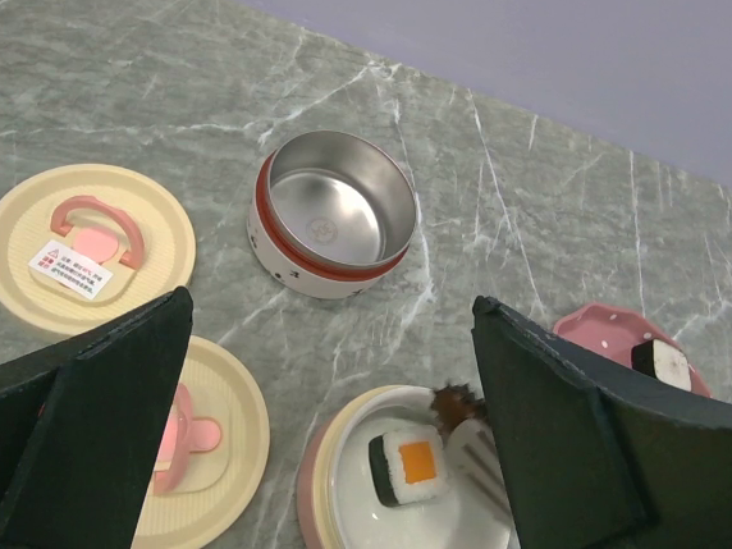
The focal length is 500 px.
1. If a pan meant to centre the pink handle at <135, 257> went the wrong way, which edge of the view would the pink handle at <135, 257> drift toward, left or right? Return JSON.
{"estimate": "left"}
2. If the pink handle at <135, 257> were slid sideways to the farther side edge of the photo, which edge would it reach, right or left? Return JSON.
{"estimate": "right"}
